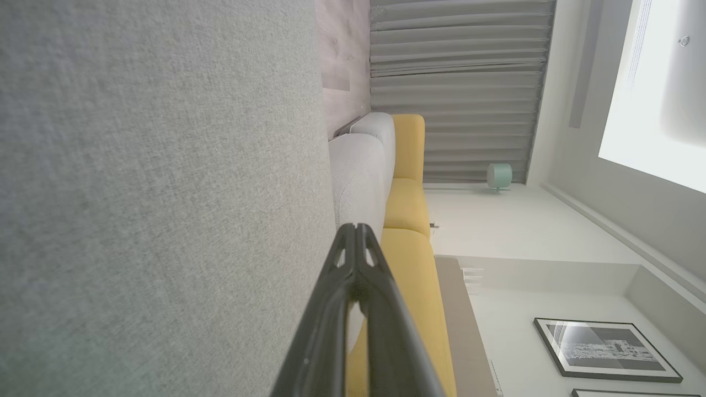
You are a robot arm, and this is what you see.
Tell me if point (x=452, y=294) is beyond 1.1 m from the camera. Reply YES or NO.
YES.
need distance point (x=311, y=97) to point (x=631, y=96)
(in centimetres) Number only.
320.7
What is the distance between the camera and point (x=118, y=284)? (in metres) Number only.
0.102
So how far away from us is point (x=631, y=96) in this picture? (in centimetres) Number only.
218.7
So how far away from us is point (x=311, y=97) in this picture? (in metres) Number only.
0.304
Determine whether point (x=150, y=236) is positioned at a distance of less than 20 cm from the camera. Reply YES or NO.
YES.
